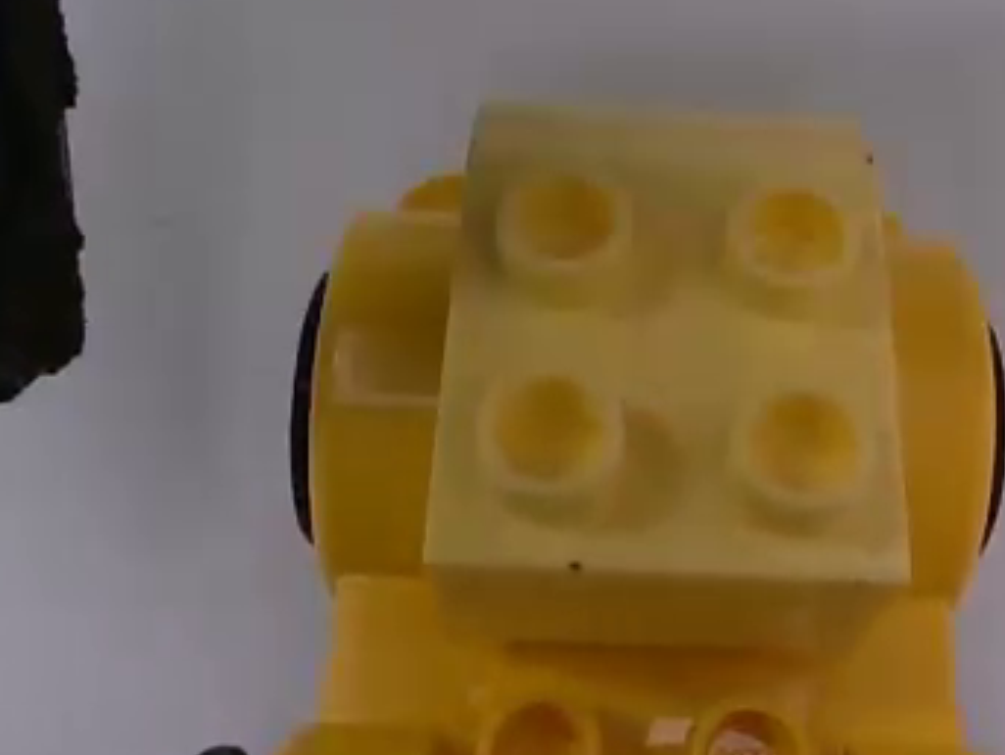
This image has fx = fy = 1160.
Is the block @ (668, 406)'s width bigger than 2 cm?
yes
